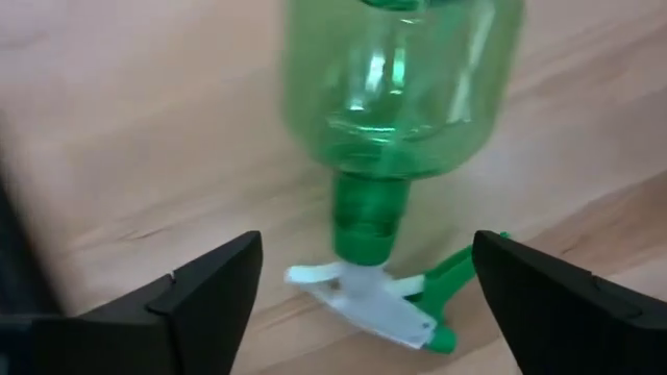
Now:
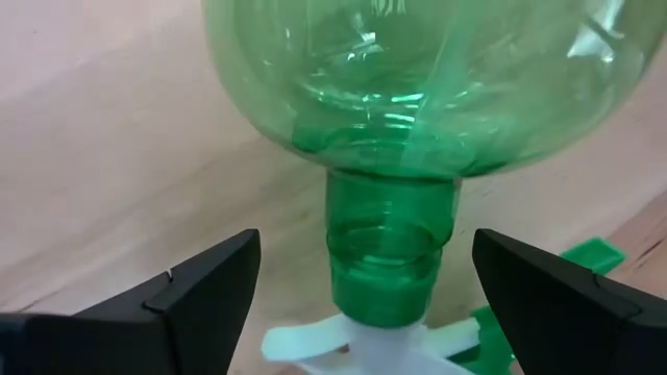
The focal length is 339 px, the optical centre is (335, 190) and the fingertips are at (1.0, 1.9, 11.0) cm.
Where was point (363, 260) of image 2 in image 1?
[353, 225]
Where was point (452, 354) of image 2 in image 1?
[407, 295]
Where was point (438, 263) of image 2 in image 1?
[397, 227]
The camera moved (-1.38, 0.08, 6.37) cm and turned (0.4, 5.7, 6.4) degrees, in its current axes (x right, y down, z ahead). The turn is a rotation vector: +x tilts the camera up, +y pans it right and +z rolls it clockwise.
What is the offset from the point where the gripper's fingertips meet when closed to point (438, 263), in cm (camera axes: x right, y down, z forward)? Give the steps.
Match in image 1: (397, 227)
Lens distortion: small
With the camera's turn undone = (397, 227) rotated by (-0.4, -5.7, -6.4) degrees = (367, 224)
Shift in x = 367 - 438 = -71 px
Pixels from centre = 367 - 335 = 32 px
Depth = (focal length * move right - pixels from centre * move ahead) / shift = (339 * (-1.38) - 32 * 6.37) / (-71) = (-467.82 - 203.84) / (-71) = -671.66 / (-71) = 9.5 cm
Right of the camera = (x - centre x) * depth / focal length = (438 - 335) * 9.5 / 339 = 2.9 cm
Down from the camera = (y - centre y) * depth / focal length = (263 - 190) * 9.5 / 339 = 2.0 cm
Offset = (right, down, depth) - fingertips = (2.9, 2.0, 9.5) - (1.0, 1.9, 11.0) = (1.9, 0.1, -1.5) cm
Would closing now pinch that exact spot? yes
